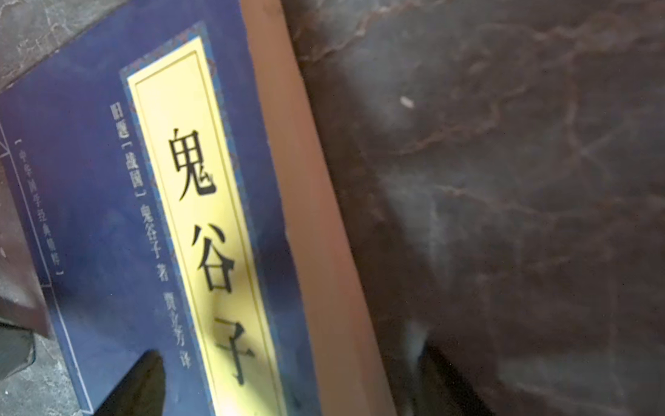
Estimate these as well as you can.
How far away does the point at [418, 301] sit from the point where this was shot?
100 mm.

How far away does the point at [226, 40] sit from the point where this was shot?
78 mm.

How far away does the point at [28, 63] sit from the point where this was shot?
131 mm.

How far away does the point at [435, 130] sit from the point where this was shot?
86 mm.

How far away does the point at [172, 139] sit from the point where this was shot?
93 mm.

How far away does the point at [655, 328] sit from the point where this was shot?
83 mm.

